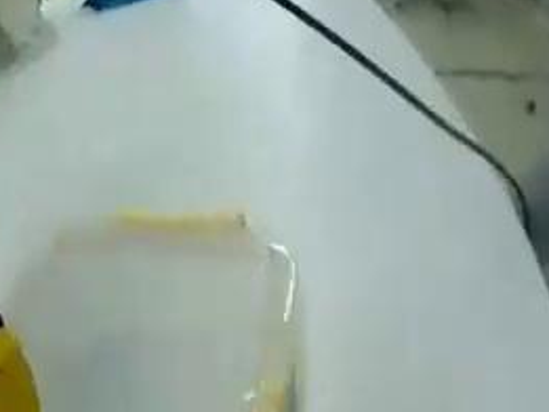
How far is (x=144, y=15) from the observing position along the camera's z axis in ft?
2.010

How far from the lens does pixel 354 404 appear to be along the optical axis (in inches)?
7.22

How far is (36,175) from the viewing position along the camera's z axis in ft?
1.105

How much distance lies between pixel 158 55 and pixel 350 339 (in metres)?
0.393

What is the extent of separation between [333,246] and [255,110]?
157mm

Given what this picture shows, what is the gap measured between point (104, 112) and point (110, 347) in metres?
0.260

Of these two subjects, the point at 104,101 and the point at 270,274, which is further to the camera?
the point at 104,101

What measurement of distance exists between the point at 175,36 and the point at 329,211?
35.7 cm

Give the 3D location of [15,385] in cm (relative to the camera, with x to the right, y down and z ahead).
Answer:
(-5.8, 4.1, 8.3)

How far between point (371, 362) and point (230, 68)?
1.050ft

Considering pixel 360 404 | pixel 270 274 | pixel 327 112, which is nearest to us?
pixel 360 404

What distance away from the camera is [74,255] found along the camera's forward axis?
10.35 inches

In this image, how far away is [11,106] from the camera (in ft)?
1.492

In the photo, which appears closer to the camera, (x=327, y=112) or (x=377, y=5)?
(x=327, y=112)

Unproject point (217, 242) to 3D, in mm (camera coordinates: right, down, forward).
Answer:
(-33, 22, 260)

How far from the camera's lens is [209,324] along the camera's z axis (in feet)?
0.719

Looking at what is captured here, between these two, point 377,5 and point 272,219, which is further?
point 377,5

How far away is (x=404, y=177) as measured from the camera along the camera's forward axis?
289 millimetres

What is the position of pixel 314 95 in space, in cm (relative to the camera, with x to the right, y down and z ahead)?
(3.8, -9.3, 37.4)

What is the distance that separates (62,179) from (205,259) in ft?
0.515

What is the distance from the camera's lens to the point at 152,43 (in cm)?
51.6

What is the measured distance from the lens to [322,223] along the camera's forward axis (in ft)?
0.869

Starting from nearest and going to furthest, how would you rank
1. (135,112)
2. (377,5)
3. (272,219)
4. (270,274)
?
(270,274) → (272,219) → (135,112) → (377,5)
